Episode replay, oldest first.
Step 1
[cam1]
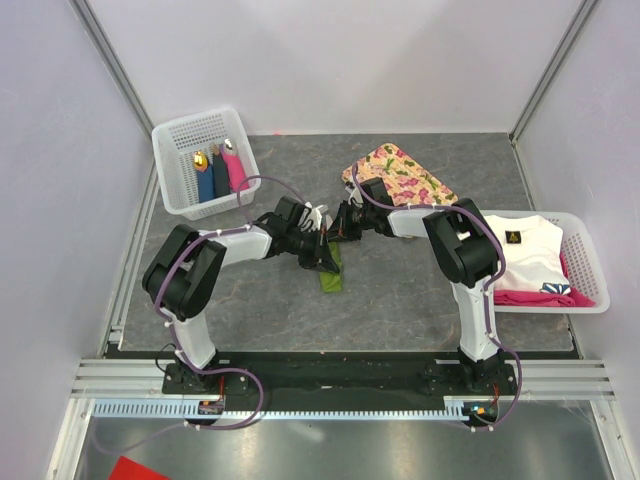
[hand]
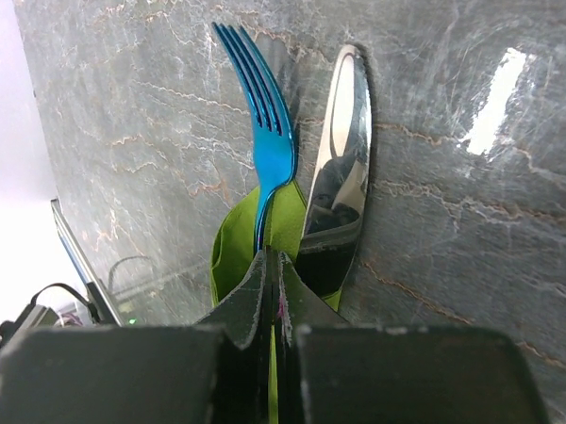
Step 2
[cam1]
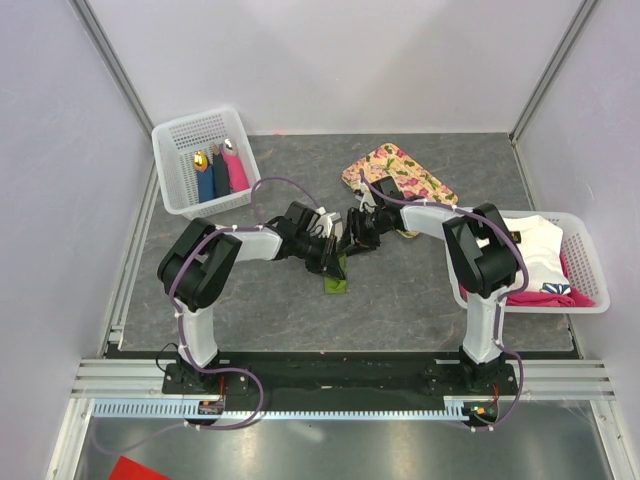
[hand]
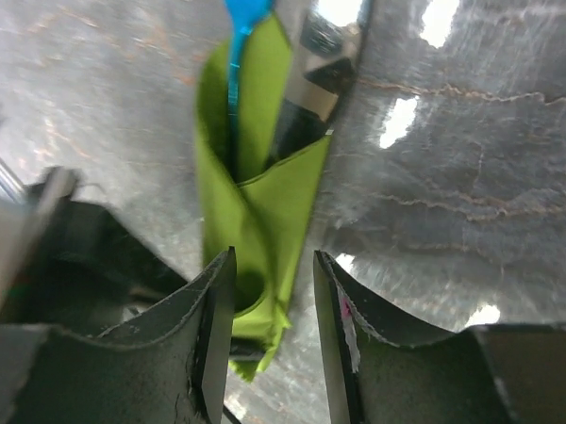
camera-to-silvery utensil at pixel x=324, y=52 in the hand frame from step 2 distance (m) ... 0.11
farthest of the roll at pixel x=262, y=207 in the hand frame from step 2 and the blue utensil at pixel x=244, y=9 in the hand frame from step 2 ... roll
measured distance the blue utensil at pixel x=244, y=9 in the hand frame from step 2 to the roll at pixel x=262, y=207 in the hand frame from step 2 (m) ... 0.07
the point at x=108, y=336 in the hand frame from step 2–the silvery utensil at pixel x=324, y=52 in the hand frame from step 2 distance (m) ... 0.10
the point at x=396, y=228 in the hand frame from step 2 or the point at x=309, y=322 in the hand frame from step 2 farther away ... point at x=309, y=322 in the hand frame from step 2
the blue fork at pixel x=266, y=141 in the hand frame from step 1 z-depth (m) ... 0.13
